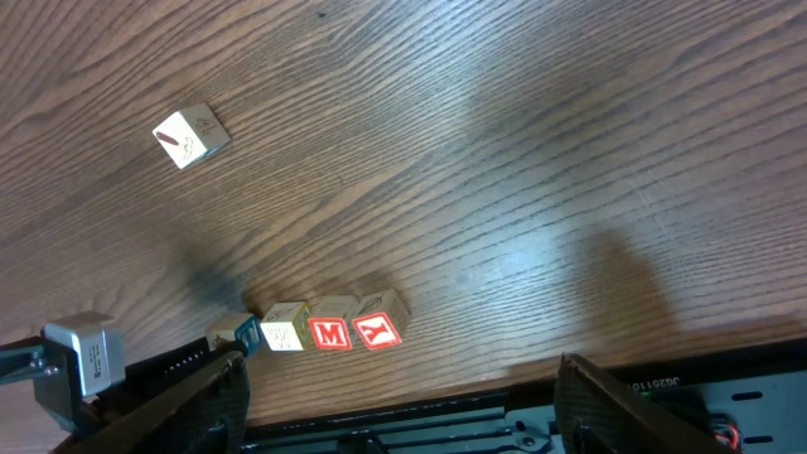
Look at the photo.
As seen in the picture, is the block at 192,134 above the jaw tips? Yes.
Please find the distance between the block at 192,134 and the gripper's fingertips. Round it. Approximately 0.24m.
